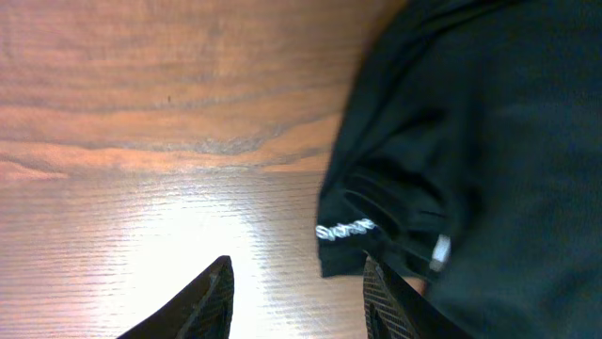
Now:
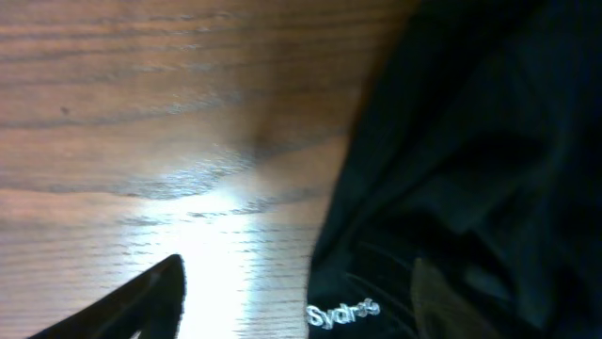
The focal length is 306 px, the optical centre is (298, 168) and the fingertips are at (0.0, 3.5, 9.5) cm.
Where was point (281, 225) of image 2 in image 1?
[299, 172]
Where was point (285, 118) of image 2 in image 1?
[302, 103]
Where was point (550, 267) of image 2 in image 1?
[465, 192]
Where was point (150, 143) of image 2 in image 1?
[219, 119]
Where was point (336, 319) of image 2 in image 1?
[336, 234]
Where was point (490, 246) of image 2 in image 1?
[428, 178]
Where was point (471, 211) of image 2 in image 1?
[415, 157]
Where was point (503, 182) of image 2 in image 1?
[431, 137]
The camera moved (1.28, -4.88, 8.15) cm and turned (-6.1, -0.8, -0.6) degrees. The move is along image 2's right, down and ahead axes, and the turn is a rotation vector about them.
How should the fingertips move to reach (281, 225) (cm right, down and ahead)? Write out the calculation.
Same point in image 1: (299, 172)
Lens distortion: small
Corrected for the turn = (299, 172) rotated by (6.1, 0.8, 0.6) degrees = (303, 139)
Disparity in y = 139 − 225 = -86 px
Pixels from centre = 139 − 168 = -29 px
Depth = (focal length × move down − pixels from centre × move ahead) / disparity = (306 × (-4.88) − (-29) × 8.15) / (-86) = (-1493.28 − (-236.35)) / (-86) = -1256.93 / (-86) = 14.6 cm
Right of the camera = (x − centre x) × depth / focal length = (281 − 298) × 14.6 / 306 = -0.8 cm
Down from the camera = (y − centre y) × depth / focal length = (225 − 168) × 14.6 / 306 = 2.7 cm
Offset = (right, down, depth) − fingertips = (-0.8, 2.7, 14.6) − (0.0, 3.5, 9.5) = (-0.8, -0.8, 5.1) cm
Between the fingers? no
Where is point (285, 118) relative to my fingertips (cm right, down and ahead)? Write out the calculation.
Same point in image 1: (302, 103)
Lens distortion: small
Corrected for the turn = (302, 103) rotated by (6.1, 0.8, 0.6) degrees = (307, 68)
Disparity in y = 68 − 118 = -50 px
Pixels from centre = 68 − 168 = -100 px
Depth = (focal length × move down − pixels from centre × move ahead) / disparity = (306 × (-4.88) − (-100) × 8.15) / (-50) = (-1493.28 − (-815)) / (-50) = -678.28 / (-50) = 13.6 cm
Right of the camera = (x − centre x) × depth / focal length = (285 − 298) × 13.6 / 306 = -0.6 cm
Down from the camera = (y − centre y) × depth / focal length = (118 − 168) × 13.6 / 306 = -2.2 cm
Offset = (right, down, depth) − fingertips = (-0.6, -2.2, 13.6) − (0.0, 3.5, 9.5) = (-0.6, -5.7, 4.1) cm
Between the fingers? no
